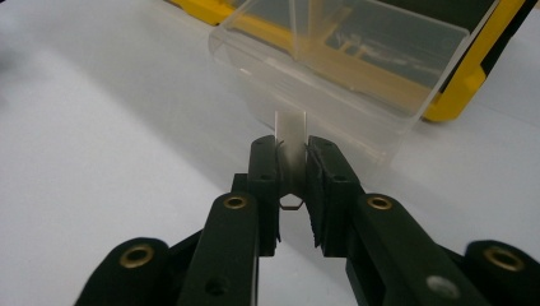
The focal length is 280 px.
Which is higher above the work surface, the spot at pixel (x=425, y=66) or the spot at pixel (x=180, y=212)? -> The spot at pixel (x=425, y=66).
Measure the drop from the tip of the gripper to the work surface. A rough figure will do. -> About 10 centimetres.
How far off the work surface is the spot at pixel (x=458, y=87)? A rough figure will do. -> About 5 centimetres.
